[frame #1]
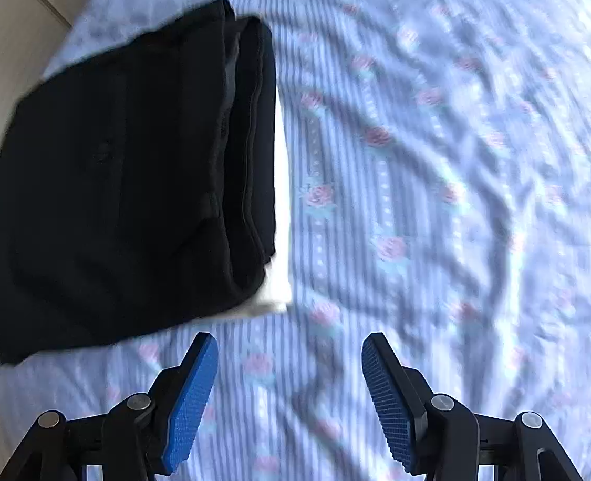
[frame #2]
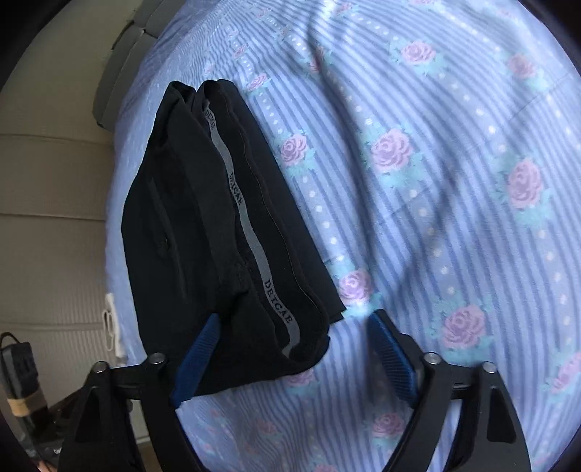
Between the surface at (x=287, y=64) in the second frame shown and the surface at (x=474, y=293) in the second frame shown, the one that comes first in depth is the surface at (x=474, y=293) in the second frame shown.
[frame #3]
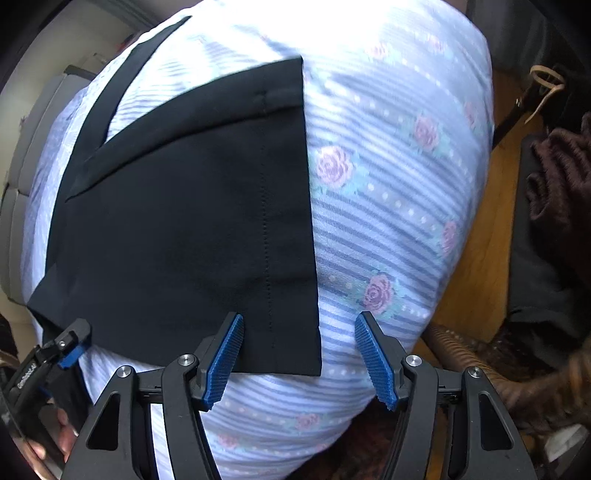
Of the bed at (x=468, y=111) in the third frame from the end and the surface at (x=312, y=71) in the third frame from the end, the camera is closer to the bed at (x=468, y=111) in the third frame from the end.
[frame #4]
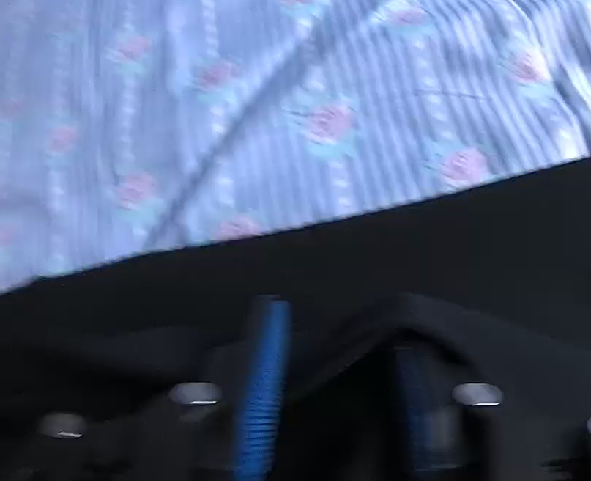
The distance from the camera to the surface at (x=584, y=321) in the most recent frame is 5.9 in.
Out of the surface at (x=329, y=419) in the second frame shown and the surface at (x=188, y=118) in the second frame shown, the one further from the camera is the surface at (x=188, y=118) in the second frame shown.
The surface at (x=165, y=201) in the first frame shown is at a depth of 7.2 in.
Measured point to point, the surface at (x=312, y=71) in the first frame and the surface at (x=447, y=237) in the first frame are 7.7 in apart.
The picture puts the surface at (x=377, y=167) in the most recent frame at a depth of 7.5 in.
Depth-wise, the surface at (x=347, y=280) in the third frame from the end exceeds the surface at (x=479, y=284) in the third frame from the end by 1.4 in.
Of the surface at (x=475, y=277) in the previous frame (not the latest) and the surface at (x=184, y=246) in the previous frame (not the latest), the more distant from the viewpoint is the surface at (x=475, y=277) in the previous frame (not the latest).
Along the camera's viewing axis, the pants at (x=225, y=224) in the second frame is 4.9 in out.
